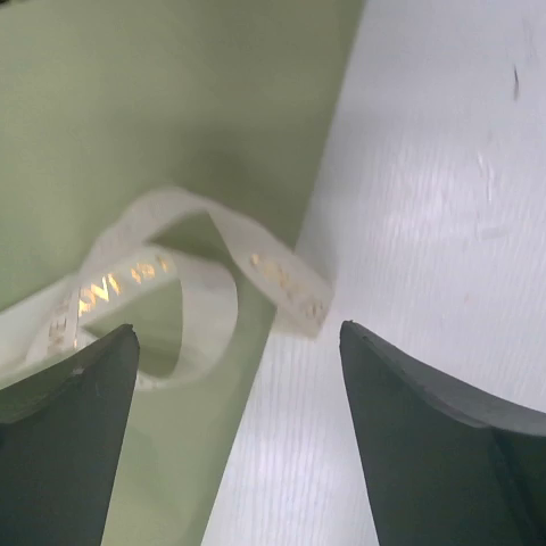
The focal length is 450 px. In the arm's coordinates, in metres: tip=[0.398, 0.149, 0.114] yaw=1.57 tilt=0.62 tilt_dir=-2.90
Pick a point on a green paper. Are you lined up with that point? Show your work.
Green paper: pixel (30, 116)
Where the gripper would land if lowered vertically: (268, 269)
Offset right in the image ≈ -0.101 m
Offset up in the image ≈ 0.074 m
Image right, in the arm's axes = (cos(yaw), sin(yaw)) = (cos(1.57), sin(1.57)) = (0.001, 1.000)
Image up, in the arm's axes = (-sin(yaw), cos(yaw)) = (-1.000, 0.001)
Move = offset right × image right + offset up × image up = -0.101 × (0.001, 1.000) + 0.074 × (-1.000, 0.001) = (-0.074, -0.101) m
New position = tip + move = (0.398, 0.149) + (-0.074, -0.101) = (0.324, 0.048) m
Length of the move = √((-0.074)² + (-0.101)²) = 0.125 m
Lined up (within 0.02 m)? 0.125 ≥ 0.02, so no
